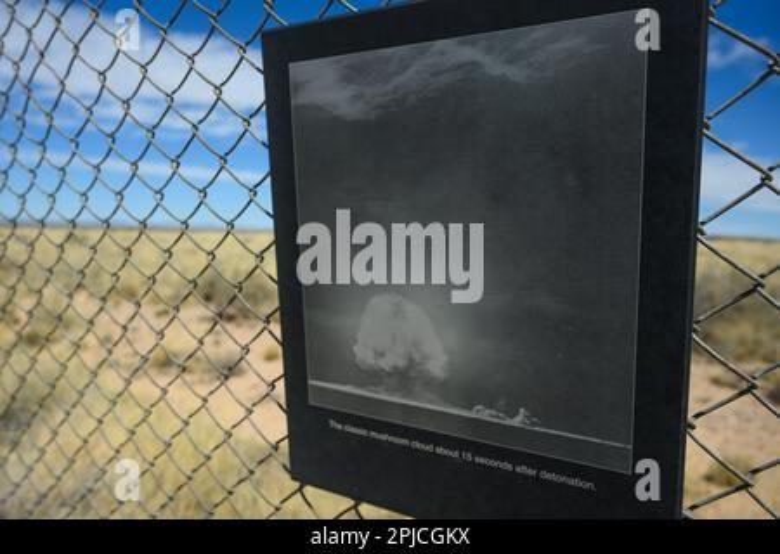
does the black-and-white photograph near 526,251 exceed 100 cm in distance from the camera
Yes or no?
No.
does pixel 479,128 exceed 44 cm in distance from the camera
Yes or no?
Yes.
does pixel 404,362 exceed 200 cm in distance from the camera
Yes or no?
No.
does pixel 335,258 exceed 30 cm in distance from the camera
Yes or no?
Yes.
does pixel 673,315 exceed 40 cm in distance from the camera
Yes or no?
Yes.
